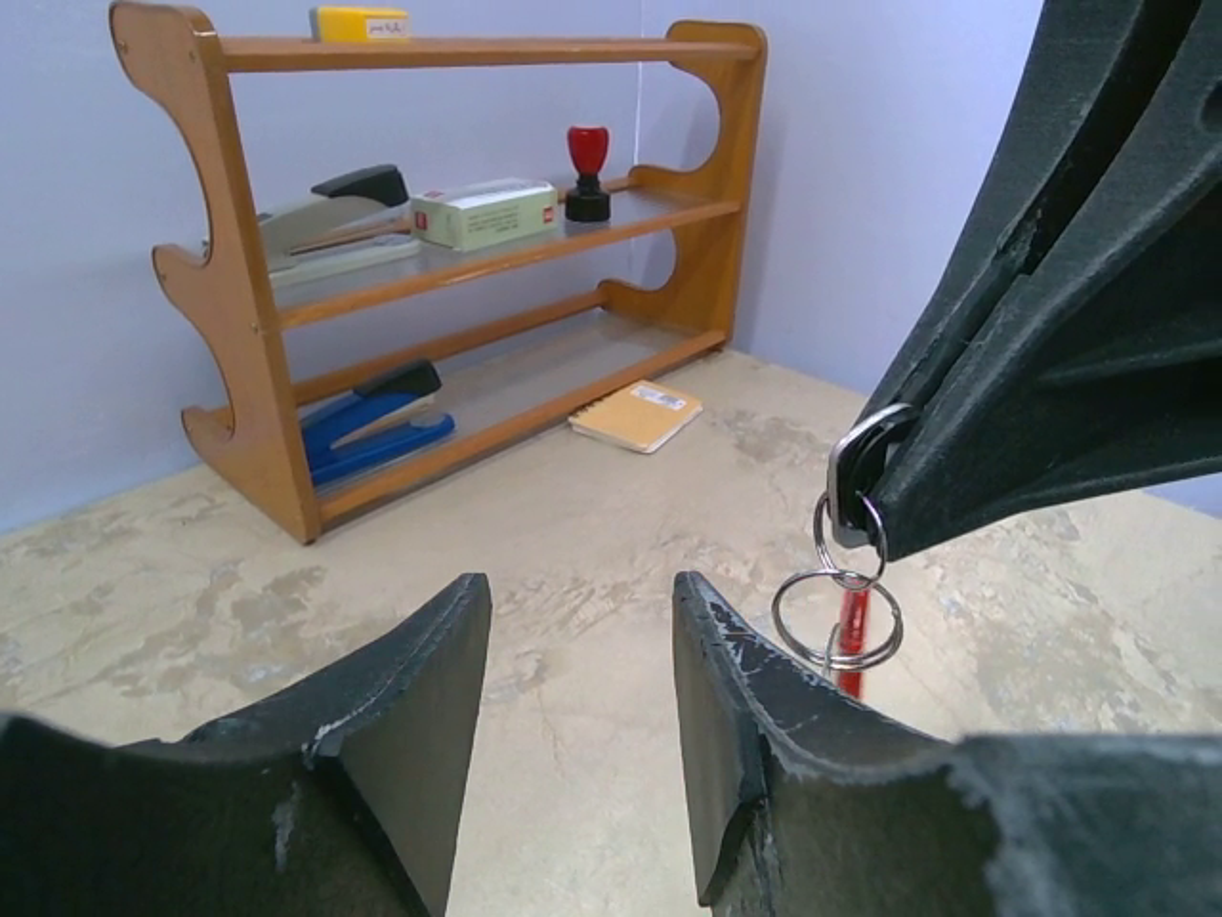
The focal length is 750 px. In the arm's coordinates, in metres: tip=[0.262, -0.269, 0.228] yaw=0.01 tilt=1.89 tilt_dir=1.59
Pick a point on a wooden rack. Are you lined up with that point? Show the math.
Wooden rack: at (176, 58)
Where the gripper would land if lowered straight down: below the image
Offset right in the image ≈ -0.207 m
Offset up in the image ≈ 0.293 m
Image right, in the arm's axes = (cos(yaw), sin(yaw)) = (cos(0.01), sin(0.01)) = (1.000, 0.010)
Image up, in the arm's axes = (-sin(yaw), cos(yaw)) = (-0.010, 1.000)
Move = offset right × image right + offset up × image up = -0.207 × (1.000, 0.010) + 0.293 × (-0.010, 1.000) = (-0.210, 0.291) m
Goal = tip + move = (0.262, -0.269) + (-0.210, 0.291) = (0.052, 0.022) m
Distance to move = √((-0.210)² + 0.291²) = 0.359 m
Lined up (within 0.02 m)? 0.359 ≥ 0.02, so no
